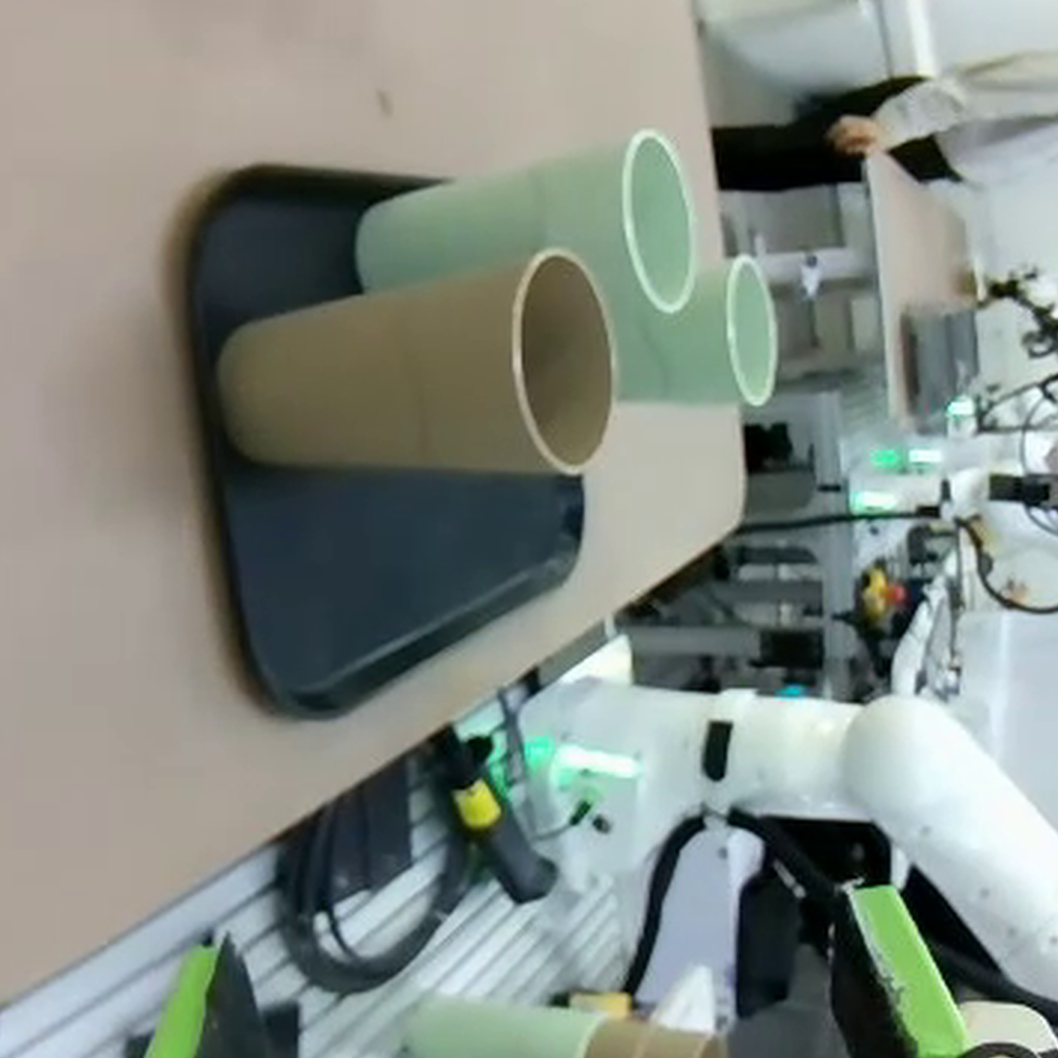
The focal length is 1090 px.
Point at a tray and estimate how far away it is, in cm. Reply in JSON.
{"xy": [359, 573], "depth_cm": 55.5}
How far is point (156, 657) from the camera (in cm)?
43.6
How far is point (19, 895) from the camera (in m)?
0.369
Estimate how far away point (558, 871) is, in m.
1.013
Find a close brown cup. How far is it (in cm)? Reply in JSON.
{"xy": [478, 368], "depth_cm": 38.4}
